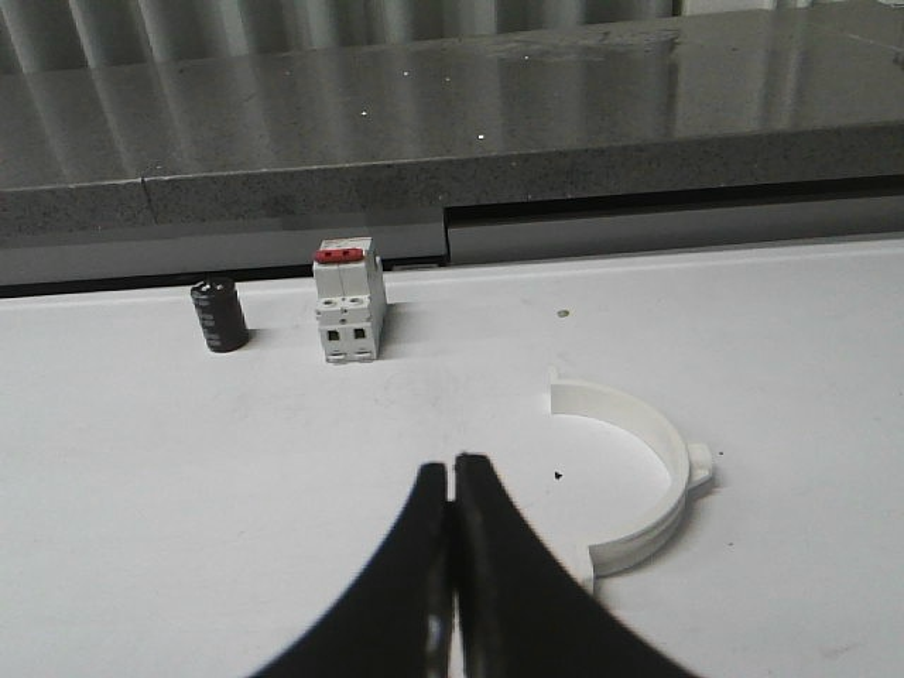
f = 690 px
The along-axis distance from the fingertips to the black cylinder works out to 35.3 centimeters.
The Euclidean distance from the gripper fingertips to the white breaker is 34.3 centimeters.
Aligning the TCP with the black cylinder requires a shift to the left.
